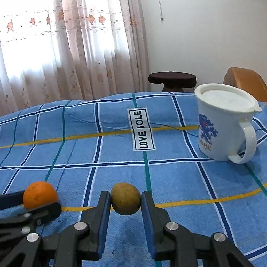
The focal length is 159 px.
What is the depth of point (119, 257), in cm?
12.4
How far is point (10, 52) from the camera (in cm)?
73.0
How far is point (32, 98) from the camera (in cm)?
106.7
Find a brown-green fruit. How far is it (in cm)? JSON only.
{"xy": [125, 201], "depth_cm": 12.2}
